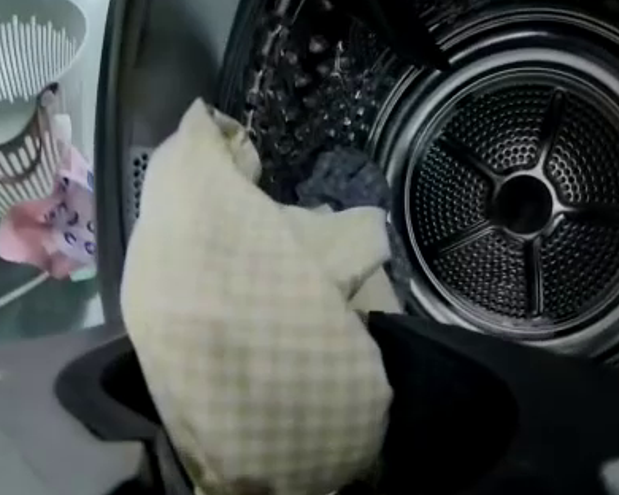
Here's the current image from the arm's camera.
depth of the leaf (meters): not in frame
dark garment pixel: (338, 176)
